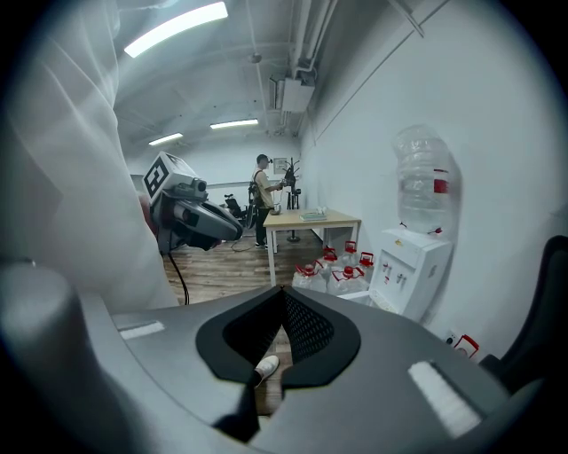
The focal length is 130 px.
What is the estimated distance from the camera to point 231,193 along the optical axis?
13.172 feet

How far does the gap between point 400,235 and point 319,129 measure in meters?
2.552

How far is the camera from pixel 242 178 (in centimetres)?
404.0

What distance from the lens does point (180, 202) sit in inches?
6.53

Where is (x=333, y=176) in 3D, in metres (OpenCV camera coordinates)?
(0.727, -0.712, 1.878)

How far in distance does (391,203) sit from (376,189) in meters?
0.215

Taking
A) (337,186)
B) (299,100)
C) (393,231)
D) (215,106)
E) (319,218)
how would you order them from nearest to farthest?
(393,231), (319,218), (337,186), (299,100), (215,106)

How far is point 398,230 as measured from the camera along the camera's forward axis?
1.902ft

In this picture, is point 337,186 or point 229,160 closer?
point 337,186

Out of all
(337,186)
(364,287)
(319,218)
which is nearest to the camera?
(364,287)

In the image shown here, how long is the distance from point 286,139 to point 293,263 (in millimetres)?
3999

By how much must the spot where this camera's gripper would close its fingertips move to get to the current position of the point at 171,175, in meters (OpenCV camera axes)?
(-0.160, -0.125, 0.052)

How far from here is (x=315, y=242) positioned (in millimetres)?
2597

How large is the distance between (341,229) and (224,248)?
2174 mm

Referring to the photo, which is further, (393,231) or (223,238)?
(393,231)

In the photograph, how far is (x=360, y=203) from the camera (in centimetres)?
124.0

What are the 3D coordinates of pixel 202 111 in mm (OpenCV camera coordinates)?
(-2139, -2953, 2581)

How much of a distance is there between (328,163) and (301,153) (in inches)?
87.59

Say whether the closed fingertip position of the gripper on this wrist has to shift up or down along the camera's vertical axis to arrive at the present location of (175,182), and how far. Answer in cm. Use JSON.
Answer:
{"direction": "up", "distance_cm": 11.7}

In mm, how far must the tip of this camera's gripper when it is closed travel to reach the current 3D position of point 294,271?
1718

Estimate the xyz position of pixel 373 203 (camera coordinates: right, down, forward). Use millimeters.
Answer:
(778, -177, 1048)

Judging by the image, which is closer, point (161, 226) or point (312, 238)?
point (161, 226)

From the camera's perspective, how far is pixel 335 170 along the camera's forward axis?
5.779ft

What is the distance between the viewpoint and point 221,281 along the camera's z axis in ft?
5.063

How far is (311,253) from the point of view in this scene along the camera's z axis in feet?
7.203

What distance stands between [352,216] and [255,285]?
1.369 meters

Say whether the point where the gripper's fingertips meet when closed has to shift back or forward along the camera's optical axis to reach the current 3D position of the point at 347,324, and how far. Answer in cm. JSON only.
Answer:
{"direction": "back", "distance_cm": 4.7}
